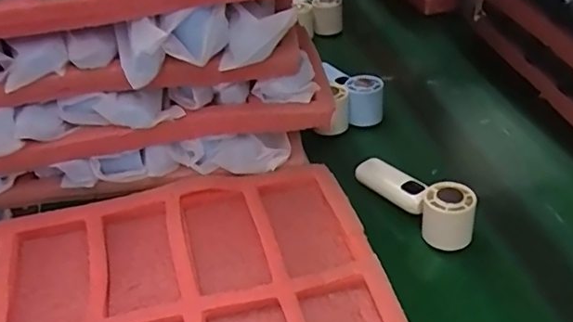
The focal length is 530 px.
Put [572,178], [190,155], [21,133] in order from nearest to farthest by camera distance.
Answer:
[21,133] < [190,155] < [572,178]

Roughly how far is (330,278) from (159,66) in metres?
0.27

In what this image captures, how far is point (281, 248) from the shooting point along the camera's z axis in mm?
568

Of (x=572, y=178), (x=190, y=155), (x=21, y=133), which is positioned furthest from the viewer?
(x=572, y=178)

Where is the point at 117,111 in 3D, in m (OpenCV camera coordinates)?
(-0.185, -0.054, 0.571)

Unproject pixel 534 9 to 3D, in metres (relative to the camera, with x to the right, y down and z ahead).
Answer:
(0.384, -0.235, 0.829)

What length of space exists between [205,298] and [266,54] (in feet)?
0.86

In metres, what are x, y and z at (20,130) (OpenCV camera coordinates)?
(-0.281, -0.032, 0.551)

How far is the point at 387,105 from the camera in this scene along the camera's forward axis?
0.76 m

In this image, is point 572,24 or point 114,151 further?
point 572,24

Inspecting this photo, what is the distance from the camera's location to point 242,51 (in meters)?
0.55

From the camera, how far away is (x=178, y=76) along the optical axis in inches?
22.61

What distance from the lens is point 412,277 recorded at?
62.6cm

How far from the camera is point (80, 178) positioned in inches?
23.81

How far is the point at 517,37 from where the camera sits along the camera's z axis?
894mm

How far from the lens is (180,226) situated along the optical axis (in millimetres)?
570

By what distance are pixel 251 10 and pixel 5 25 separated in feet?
0.78

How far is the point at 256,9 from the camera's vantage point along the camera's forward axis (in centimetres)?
56.4

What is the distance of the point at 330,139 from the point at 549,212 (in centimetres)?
31.3

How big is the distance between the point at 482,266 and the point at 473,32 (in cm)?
55.4

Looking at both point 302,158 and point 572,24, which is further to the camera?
point 572,24

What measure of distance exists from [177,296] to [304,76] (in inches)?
11.37

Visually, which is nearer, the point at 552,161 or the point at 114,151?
the point at 114,151
